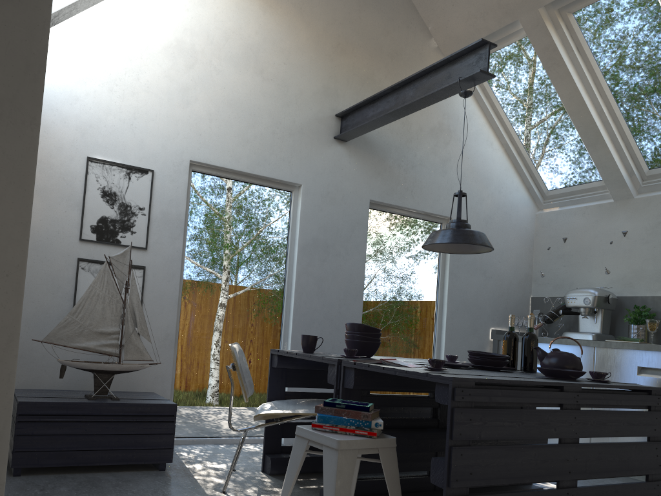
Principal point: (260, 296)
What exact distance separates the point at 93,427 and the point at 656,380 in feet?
13.4

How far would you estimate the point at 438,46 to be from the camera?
5.37 m

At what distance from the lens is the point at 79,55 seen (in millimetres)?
3880

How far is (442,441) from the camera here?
3.10m

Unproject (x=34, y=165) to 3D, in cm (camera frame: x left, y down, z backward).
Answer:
(82, -48, -206)

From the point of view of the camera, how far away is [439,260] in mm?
5433

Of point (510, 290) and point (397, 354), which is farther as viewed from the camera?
point (510, 290)

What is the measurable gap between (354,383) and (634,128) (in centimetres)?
384

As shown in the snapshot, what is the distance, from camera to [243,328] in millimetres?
4511

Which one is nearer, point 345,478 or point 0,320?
point 0,320

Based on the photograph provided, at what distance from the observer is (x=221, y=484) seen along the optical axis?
328 cm

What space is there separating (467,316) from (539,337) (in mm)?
659

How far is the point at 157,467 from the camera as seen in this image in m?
3.48

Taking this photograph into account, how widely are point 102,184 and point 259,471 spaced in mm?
2207

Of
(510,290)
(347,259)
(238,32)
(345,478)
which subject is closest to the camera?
(345,478)

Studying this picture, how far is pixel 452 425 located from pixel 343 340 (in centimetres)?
257

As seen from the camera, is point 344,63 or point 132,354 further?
point 344,63

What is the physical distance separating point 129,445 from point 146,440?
0.33ft

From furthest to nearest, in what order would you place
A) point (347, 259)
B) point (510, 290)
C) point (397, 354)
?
point (510, 290) → point (397, 354) → point (347, 259)

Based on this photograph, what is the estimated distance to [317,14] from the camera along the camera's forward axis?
187 inches

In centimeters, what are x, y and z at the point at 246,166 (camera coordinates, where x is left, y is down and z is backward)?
(10, -102, -444)

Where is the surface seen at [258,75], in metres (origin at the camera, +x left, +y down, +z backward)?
(0.00, -1.76, -4.50)

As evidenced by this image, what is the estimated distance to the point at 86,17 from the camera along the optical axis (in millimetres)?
3905
